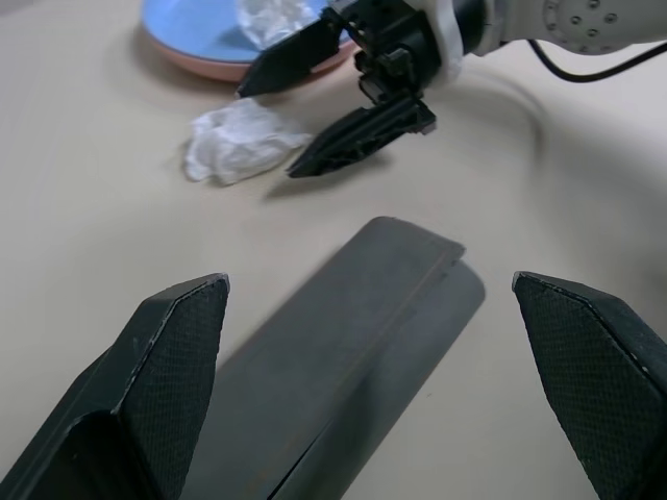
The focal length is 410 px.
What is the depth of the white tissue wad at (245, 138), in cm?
25.3
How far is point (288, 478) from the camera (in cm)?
11.9
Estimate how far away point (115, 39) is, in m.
0.37
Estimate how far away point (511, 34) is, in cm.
24.5
